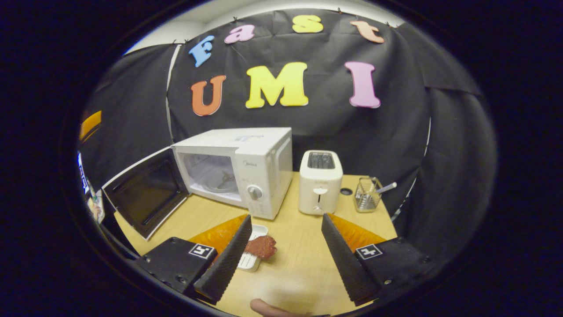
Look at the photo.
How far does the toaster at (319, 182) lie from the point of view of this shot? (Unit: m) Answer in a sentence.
Seen from the camera, the toaster at (319, 182) lies at a depth of 0.362 meters.
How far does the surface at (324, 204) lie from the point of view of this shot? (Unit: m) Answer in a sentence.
Seen from the camera, the surface at (324, 204) lies at a depth of 0.389 meters.
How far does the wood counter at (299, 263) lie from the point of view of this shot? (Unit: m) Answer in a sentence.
Seen from the camera, the wood counter at (299, 263) lies at a depth of 0.247 meters.
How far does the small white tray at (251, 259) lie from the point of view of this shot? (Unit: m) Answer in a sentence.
Seen from the camera, the small white tray at (251, 259) lies at a depth of 0.234 meters.
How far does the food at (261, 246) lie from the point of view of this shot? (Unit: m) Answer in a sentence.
Seen from the camera, the food at (261, 246) lies at a depth of 0.227 meters.
